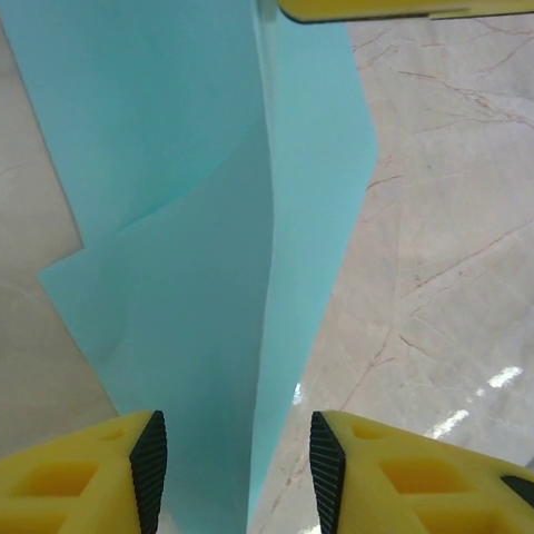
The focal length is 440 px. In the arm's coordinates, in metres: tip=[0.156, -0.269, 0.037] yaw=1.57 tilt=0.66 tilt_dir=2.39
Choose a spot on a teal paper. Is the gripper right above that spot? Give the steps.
Teal paper: at (214, 147)
Going straight down, the gripper lands at: (202, 410)
Gap right in the picture ≈ 0.003 m
Gap up in the picture ≈ 0.066 m
Picture right, in the arm's axes = (cos(yaw), sin(yaw)) = (cos(1.57), sin(1.57)) = (0.001, 1.000)
Picture up, in the arm's axes = (-sin(yaw), cos(yaw)) = (-1.000, 0.001)
Move = gap right · picture right + gap up · picture up = 0.003 · (0.001, 1.000) + 0.066 · (-1.000, 0.001) = (-0.066, 0.003) m
Goal = tip + move = (0.156, -0.269) + (-0.066, 0.003) = (0.090, -0.266) m
Length of the move = √((-0.066)² + 0.003²) = 0.066 m
Lined up (within 0.02 m)? 0.066 ≥ 0.02, so no
